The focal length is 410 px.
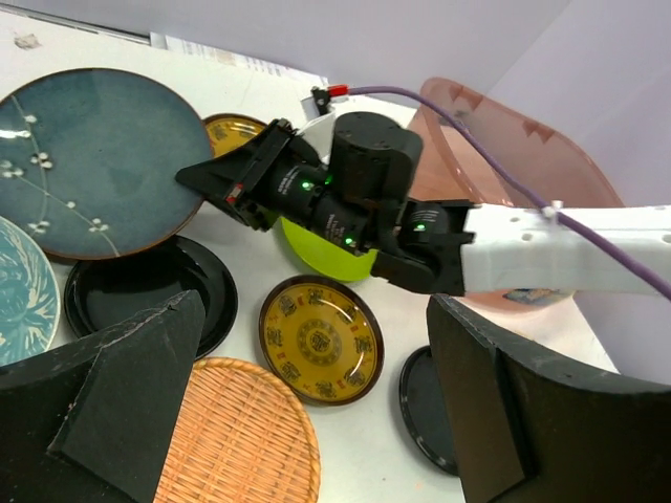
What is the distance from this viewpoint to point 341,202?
1.159 feet

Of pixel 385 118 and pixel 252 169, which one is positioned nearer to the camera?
pixel 385 118

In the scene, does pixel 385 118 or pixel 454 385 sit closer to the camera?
pixel 454 385

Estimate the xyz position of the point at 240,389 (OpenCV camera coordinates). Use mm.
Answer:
(-80, 122, 376)

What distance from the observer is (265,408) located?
0.378 metres

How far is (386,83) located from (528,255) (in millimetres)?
661

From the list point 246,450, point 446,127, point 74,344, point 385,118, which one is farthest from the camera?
point 446,127

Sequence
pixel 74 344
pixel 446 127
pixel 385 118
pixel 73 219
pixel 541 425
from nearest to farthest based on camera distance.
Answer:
pixel 541 425 → pixel 74 344 → pixel 385 118 → pixel 73 219 → pixel 446 127

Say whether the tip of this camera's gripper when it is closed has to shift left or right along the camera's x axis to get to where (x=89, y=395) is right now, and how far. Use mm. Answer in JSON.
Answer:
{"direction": "left", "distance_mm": 42}

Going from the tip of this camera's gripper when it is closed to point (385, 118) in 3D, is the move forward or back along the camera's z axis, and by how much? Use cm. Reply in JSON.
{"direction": "forward", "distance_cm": 17.1}

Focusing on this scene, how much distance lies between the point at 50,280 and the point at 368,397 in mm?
327

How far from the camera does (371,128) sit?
0.311 meters

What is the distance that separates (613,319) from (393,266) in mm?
649

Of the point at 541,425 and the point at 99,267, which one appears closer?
the point at 541,425

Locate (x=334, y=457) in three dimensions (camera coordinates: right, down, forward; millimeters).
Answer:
(7, 197, 399)

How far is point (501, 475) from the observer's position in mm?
85

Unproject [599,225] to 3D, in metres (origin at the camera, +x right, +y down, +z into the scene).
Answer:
(0.193, -0.021, 0.290)

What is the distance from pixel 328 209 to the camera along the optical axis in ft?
1.170

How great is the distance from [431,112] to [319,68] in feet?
1.073

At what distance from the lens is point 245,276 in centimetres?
46.3

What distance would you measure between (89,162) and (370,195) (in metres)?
0.290

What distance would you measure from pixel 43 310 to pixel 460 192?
0.443 m

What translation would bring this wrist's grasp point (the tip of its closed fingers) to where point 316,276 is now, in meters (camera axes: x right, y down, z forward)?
(-0.008, 0.008, 0.338)

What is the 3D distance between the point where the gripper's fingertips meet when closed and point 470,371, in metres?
0.063

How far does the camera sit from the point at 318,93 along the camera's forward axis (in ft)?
1.345

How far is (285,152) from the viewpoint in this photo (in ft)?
1.258

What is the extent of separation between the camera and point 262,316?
42.6cm
